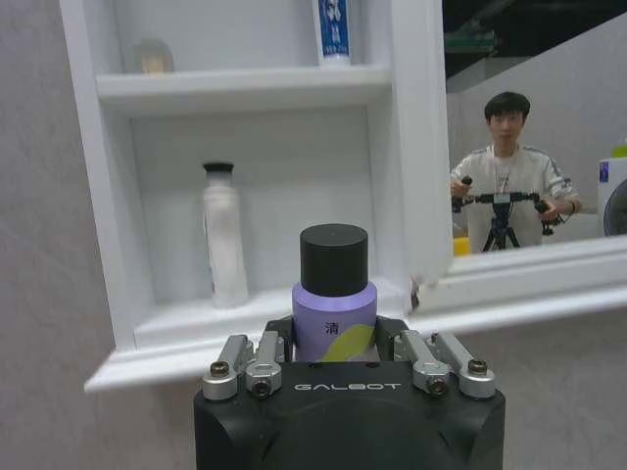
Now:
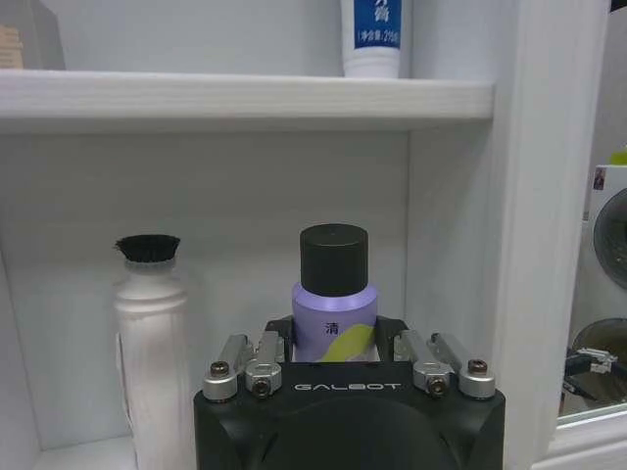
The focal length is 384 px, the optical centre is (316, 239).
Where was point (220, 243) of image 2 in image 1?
[254, 175]
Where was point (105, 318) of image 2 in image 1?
[189, 221]
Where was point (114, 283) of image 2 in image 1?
[194, 199]
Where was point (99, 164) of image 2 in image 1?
[187, 130]
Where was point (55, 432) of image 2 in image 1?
[161, 290]
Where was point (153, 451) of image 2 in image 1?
[220, 281]
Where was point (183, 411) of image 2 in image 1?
[236, 259]
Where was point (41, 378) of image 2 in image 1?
[154, 256]
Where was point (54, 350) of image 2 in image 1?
[161, 239]
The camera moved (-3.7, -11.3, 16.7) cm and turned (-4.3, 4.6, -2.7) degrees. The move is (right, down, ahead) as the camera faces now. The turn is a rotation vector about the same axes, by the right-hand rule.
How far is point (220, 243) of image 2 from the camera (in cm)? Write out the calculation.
Match in image 1: (254, 175)
Lens distortion: small
Without the rotation = (254, 175) rotated by (4.3, -4.6, 2.7) degrees = (225, 140)
Parallax in y = 140 - 243 = -103 px
Pixels from centre = 140 - 239 = -99 px
Depth = (focal length * move down - pixels from centre * move ahead) / parallax = (384 * (-11.3) - (-99) * 16.7) / (-103) = (-4339.2 - (-1653.3)) / (-103) = -2685.9 / (-103) = 26.1 cm
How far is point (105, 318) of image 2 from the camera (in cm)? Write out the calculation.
Match in image 1: (189, 221)
Lens distortion: small
Without the rotation = (189, 221) rotated by (4.3, -4.6, 2.7) degrees = (154, 184)
Parallax in y = 184 - 318 = -134 px
Pixels from centre = 184 - 239 = -55 px
Depth = (focal length * move down - pixels from centre * move ahead) / parallax = (384 * (-11.3) - (-55) * 16.7) / (-134) = (-4339.2 - (-918.5)) / (-134) = -3420.7 / (-134) = 25.5 cm
